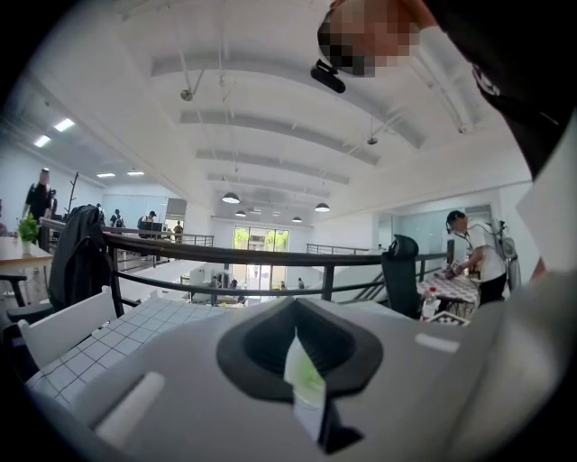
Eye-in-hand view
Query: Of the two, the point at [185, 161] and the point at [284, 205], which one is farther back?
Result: The point at [284, 205]
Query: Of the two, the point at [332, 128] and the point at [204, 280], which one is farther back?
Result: The point at [204, 280]
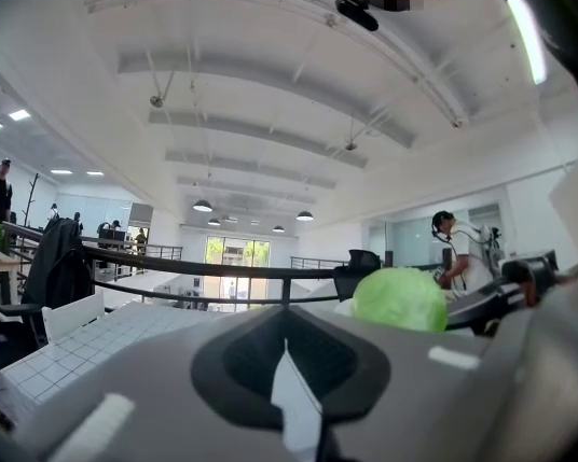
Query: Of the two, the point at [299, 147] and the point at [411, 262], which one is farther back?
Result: The point at [411, 262]
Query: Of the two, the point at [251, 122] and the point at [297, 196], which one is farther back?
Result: The point at [297, 196]
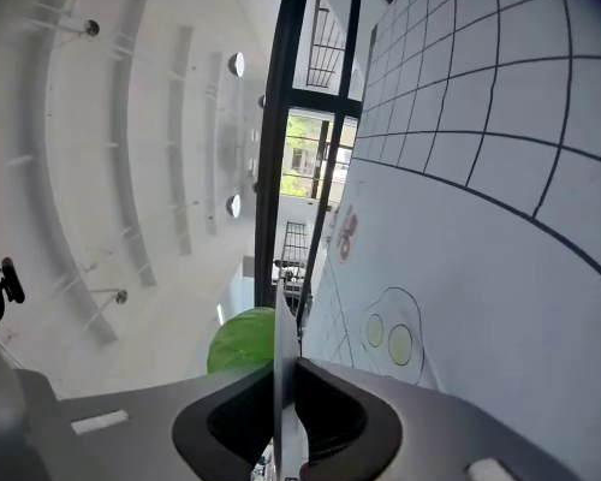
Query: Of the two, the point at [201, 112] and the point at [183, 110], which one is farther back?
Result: The point at [201, 112]
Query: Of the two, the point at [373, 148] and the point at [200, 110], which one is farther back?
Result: The point at [200, 110]
